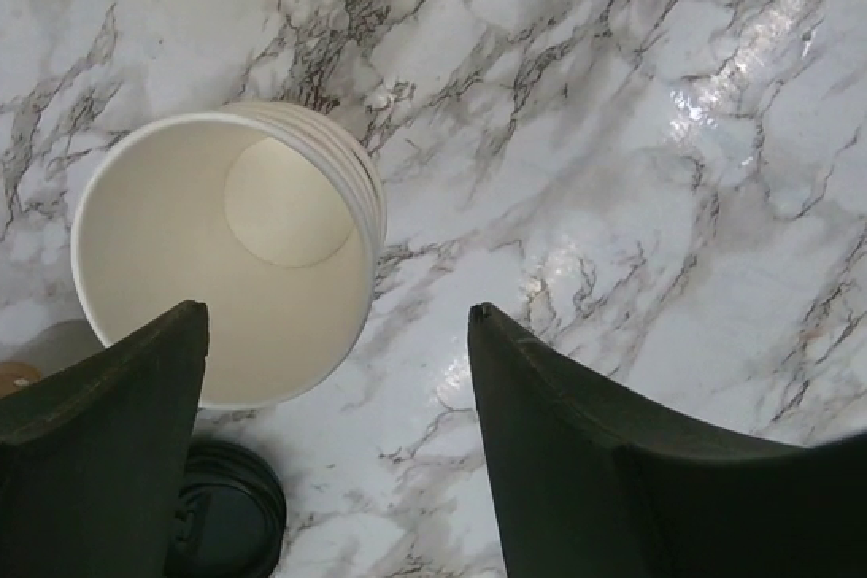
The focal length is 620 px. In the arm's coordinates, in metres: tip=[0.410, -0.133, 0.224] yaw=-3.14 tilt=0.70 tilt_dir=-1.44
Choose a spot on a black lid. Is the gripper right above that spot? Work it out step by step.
Black lid: at (226, 534)
Spot straight below the gripper: (389, 204)
Gap right in the picture: about -0.100 m
Gap up in the picture: about -0.209 m
Picture right, in the arm's axes = (cos(yaw), sin(yaw)) = (cos(-3.14), sin(-3.14)) = (-1.000, -0.002)
Picture up, in the arm's axes = (-sin(yaw), cos(yaw)) = (0.002, -1.000)
Move = gap right * picture right + gap up * picture up = -0.100 * (-1.000, -0.002) + (-0.209) * (0.002, -1.000) = (0.100, 0.209) m
New position = tip + move = (0.410, -0.133) + (0.100, 0.209) = (0.510, 0.076) m
Length of the move = sqrt(0.100^2 + 0.209^2) = 0.232 m
Lined up (within 0.02 m)? 0.232 >= 0.02, so no
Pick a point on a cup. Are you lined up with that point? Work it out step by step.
Cup: at (243, 208)
Spot straight below the gripper: (389, 204)
Gap right in the picture: about -0.061 m
Gap up in the picture: about 0.007 m
Picture right, in the arm's axes = (cos(yaw), sin(yaw)) = (cos(-3.14), sin(-3.14)) = (-1.000, -0.002)
Picture up, in the arm's axes = (-sin(yaw), cos(yaw)) = (0.002, -1.000)
Move = gap right * picture right + gap up * picture up = -0.061 * (-1.000, -0.002) + 0.007 * (0.002, -1.000) = (0.061, -0.007) m
New position = tip + move = (0.410, -0.133) + (0.061, -0.007) = (0.471, -0.140) m
Length of the move = sqrt(0.061^2 + (-0.007)^2) = 0.061 m
Lined up (within 0.02 m)? 0.061 >= 0.02, so no
